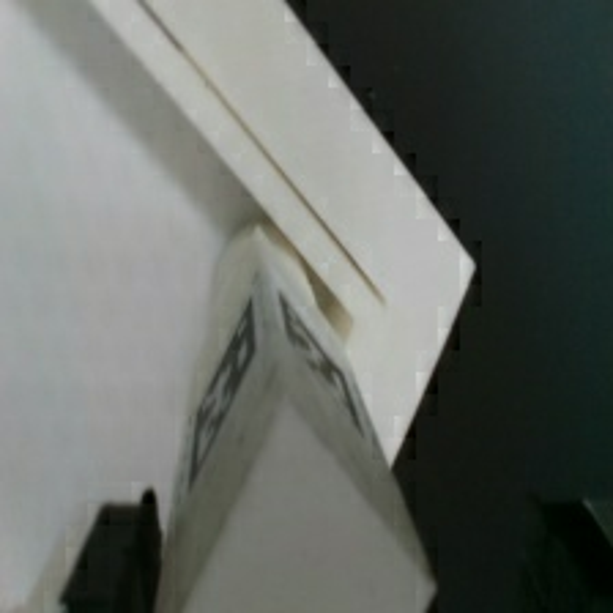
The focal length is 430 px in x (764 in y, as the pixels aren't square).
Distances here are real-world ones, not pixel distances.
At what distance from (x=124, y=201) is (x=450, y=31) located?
4.40 inches

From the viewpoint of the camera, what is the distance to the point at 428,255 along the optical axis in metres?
0.128

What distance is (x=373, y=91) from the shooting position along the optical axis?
0.481ft

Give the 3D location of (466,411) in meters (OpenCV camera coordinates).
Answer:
(0.062, 0.025, 0.172)

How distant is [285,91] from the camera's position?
0.116 metres

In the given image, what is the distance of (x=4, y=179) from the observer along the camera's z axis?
13.1cm

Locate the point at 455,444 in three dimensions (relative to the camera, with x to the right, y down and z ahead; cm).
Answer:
(5.8, 3.2, 17.3)

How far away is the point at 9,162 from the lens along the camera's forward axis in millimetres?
130

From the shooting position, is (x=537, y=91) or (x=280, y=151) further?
(x=537, y=91)

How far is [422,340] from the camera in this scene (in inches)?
5.18

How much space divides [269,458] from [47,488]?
127mm

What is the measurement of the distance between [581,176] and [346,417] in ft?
0.438

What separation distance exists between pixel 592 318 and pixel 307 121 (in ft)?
0.428

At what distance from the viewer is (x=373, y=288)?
127mm

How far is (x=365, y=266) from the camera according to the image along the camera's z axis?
126mm

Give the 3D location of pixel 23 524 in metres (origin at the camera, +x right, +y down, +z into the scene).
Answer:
(-0.099, 0.043, 0.149)

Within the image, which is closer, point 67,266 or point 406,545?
point 406,545

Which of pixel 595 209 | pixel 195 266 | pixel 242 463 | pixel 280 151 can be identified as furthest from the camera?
pixel 595 209

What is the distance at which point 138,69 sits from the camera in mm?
131

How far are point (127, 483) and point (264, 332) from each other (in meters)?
0.100

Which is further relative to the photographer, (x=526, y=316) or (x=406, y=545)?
(x=526, y=316)

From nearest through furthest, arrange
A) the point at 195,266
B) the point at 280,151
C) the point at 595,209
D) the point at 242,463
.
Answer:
1. the point at 242,463
2. the point at 280,151
3. the point at 195,266
4. the point at 595,209

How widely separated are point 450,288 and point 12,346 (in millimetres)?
138
